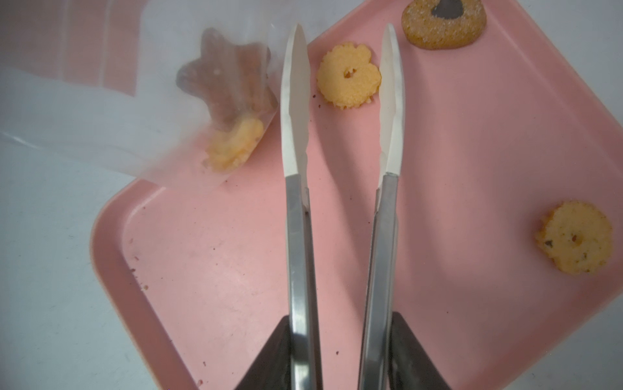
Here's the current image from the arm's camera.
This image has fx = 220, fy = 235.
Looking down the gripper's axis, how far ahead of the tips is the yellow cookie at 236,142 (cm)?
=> Approx. 8.0 cm.
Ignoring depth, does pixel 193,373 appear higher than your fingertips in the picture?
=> No.
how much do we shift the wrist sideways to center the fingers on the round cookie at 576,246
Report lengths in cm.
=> Right: 14.7 cm.
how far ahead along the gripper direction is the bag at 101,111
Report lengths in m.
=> Approx. 0.108 m.
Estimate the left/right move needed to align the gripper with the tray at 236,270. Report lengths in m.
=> Left: 0.065 m.
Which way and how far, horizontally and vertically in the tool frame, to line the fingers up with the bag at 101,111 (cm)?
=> Left: 17.0 cm, up: 7.2 cm.
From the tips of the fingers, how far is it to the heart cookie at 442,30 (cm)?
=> Approx. 18.8 cm.
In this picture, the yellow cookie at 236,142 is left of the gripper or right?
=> Left.
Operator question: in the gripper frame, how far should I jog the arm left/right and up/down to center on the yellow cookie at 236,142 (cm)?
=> Left: 6.3 cm, up: 5.7 cm.
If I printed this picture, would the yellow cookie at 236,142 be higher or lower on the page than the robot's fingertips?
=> Higher.
